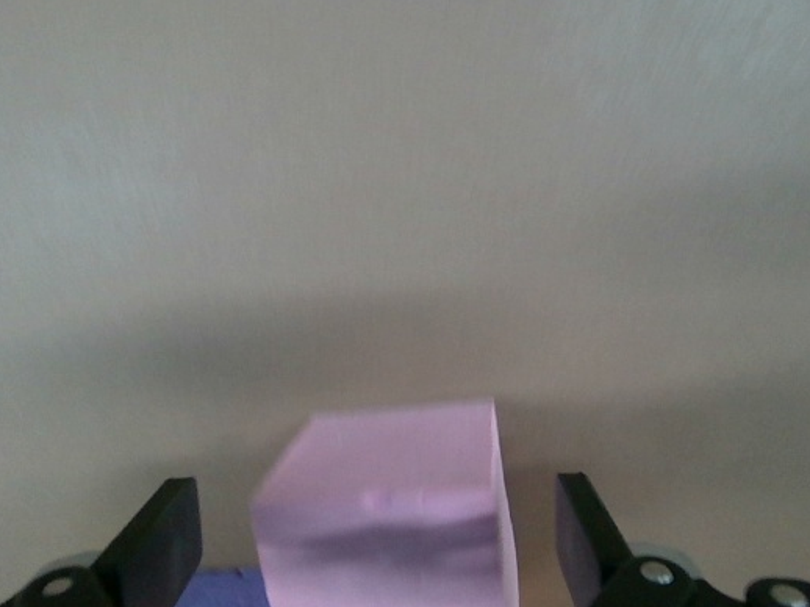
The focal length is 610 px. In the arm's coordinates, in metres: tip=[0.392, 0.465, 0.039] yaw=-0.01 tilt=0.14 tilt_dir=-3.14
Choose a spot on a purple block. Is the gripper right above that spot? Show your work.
Purple block: at (382, 527)
Where the gripper would land: (379, 484)
Error right in the image ~ 0.005 m
Error up in the image ~ -0.001 m
Image right, in the arm's axes = (cos(yaw), sin(yaw)) = (cos(-0.01), sin(-0.01)) = (1.000, -0.010)
Image up, in the arm's axes = (-sin(yaw), cos(yaw)) = (0.010, 1.000)
Move = error right * image right + error up * image up = 0.005 * (1.000, -0.010) + (-0.001) * (0.010, 1.000) = (0.005, -0.001) m
Target = tip + move = (0.392, 0.465) + (0.005, -0.001) = (0.397, 0.464) m
Distance to move = sqrt(0.005**2 + (-0.001)**2) = 0.005 m
Lined up (within 0.02 m)? 0.005 < 0.02, so yes
